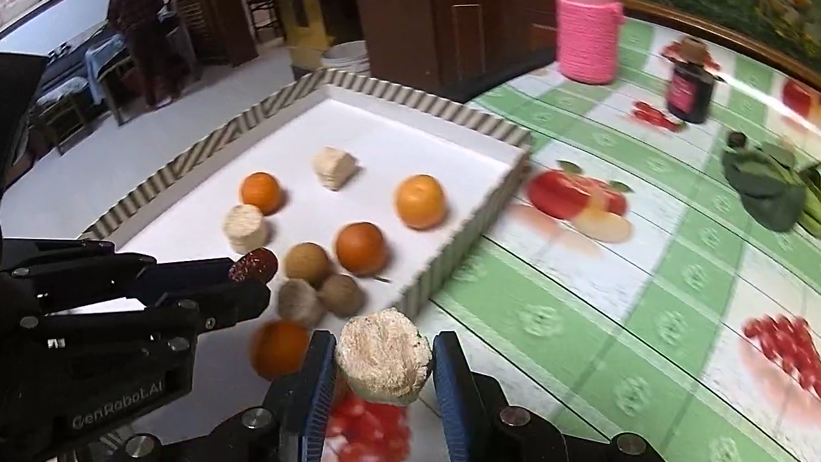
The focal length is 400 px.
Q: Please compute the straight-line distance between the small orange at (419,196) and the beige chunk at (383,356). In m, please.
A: 0.143 metres
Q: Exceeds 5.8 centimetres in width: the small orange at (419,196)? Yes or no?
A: no
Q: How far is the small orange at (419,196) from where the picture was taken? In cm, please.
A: 24.1 centimetres
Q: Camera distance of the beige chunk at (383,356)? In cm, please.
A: 11.2 centimetres
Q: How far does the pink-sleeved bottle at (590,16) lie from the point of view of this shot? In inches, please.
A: 13.4 inches
